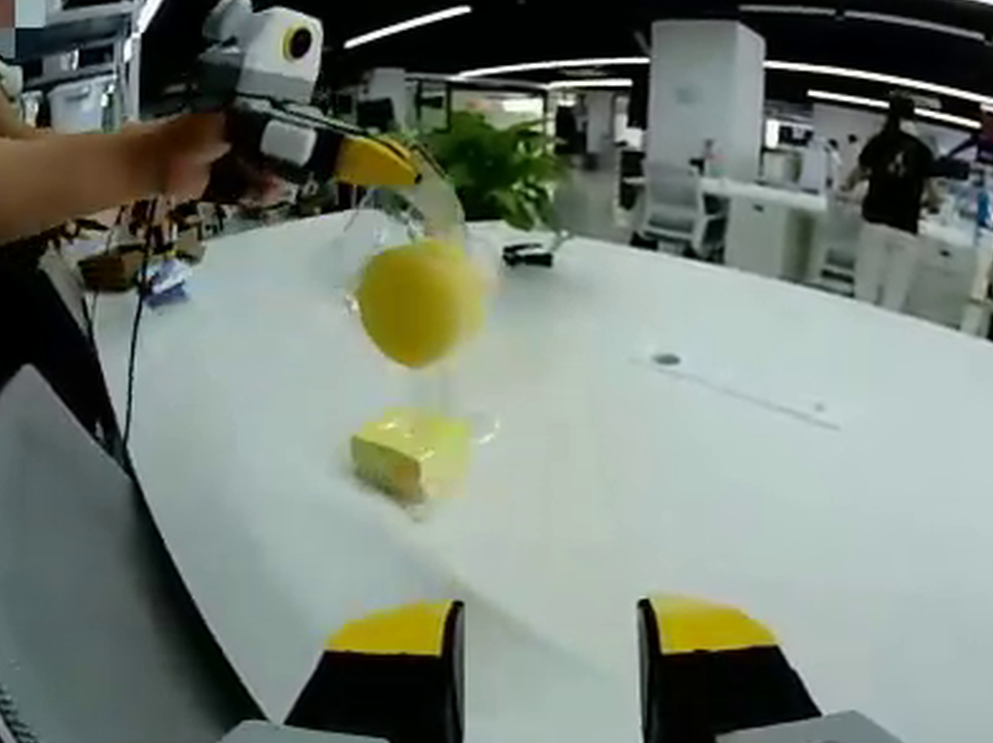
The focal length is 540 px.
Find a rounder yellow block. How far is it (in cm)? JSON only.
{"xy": [420, 294], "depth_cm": 28.1}
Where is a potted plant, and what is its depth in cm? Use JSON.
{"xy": [504, 173], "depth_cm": 86.4}
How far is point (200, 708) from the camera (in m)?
0.219
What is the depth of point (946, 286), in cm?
239.9
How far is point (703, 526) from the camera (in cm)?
40.2
